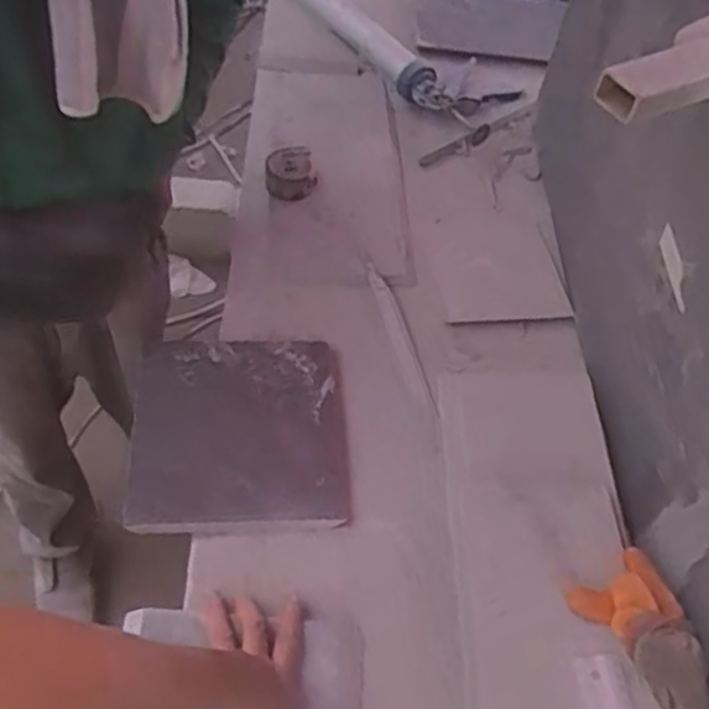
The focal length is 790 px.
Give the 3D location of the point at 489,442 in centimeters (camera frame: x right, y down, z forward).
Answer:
(14.6, 9.5, 85.6)

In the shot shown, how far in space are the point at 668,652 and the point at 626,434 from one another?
25.9cm

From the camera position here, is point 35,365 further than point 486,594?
Yes

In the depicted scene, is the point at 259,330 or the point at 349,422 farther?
the point at 259,330

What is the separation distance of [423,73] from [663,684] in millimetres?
923

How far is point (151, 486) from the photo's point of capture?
0.831 meters

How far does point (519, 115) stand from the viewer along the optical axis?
1.290 meters

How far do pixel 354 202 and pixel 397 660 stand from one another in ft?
1.922

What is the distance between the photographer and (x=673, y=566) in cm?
74.1

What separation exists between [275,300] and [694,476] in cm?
54.0

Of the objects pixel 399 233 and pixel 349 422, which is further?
pixel 399 233

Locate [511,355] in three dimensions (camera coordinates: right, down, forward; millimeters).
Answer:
(188, 1, 945)

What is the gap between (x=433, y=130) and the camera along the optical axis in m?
1.251

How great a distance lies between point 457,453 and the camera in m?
0.852

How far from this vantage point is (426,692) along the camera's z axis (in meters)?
0.690

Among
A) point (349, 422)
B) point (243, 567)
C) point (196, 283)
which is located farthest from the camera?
point (196, 283)

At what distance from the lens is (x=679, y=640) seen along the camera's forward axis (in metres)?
0.638

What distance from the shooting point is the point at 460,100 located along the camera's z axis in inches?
49.43

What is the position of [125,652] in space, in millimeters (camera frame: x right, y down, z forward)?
(-135, 176, 472)

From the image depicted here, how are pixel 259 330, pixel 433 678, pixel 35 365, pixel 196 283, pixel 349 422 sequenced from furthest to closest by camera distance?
pixel 196 283 → pixel 35 365 → pixel 259 330 → pixel 349 422 → pixel 433 678

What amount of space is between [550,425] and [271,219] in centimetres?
49.0

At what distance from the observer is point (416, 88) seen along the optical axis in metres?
1.231

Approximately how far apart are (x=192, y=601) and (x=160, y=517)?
0.091m
